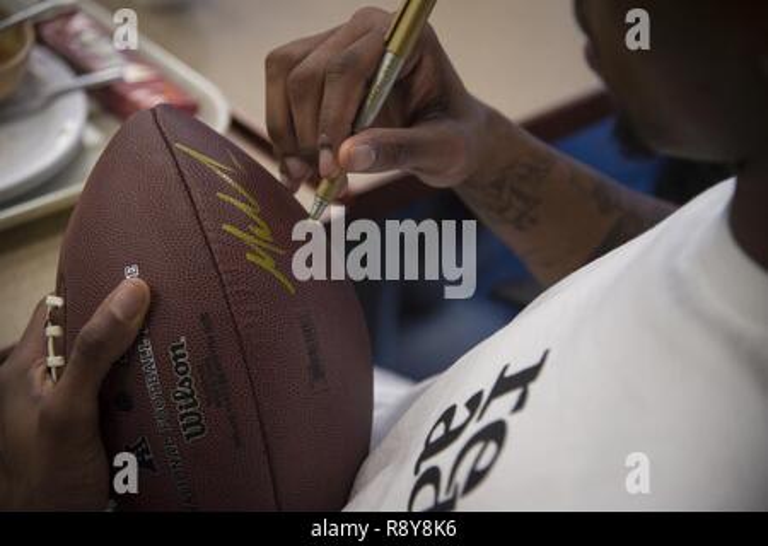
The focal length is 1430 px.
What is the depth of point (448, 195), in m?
1.007
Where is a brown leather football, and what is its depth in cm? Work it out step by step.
Position in the image: (215, 328)
Endpoints: (133, 116), (290, 509)
Apparent size = √((290 − 133)² + (509 − 116)²) = 423 px
True size ≈ 23.0 cm
Distance from the camera = focal length × true size ÷ apparent size = 1430 × 23.0 ÷ 423 = 77.8 cm
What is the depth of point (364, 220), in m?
0.960
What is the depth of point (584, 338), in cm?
76.2
